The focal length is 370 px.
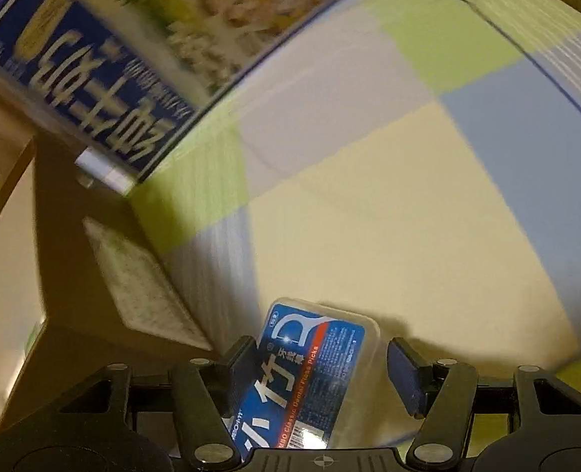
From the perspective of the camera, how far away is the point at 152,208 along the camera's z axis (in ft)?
1.07

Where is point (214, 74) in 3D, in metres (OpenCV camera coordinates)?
(-0.074, -0.153, 0.328)

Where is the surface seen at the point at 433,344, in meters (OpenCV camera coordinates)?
(0.067, 0.051, 0.162)

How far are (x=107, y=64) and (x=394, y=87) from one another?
0.23 m

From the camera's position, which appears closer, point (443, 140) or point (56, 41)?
point (443, 140)

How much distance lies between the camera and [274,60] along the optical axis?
33.4 cm

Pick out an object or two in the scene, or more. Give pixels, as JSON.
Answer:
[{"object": "clear floss-pick case", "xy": [308, 375]}]

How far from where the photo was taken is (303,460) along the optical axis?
55 mm

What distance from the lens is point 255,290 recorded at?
9.01 inches

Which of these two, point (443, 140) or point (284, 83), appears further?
point (284, 83)

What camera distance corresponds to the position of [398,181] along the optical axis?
21.0cm

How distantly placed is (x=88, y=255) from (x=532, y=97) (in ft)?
0.91

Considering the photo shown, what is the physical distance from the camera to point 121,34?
25.7cm

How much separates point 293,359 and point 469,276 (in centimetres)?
9.4

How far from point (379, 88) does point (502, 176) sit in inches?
4.51

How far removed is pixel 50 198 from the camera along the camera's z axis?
0.20 metres

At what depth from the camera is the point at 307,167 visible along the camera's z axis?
251 millimetres
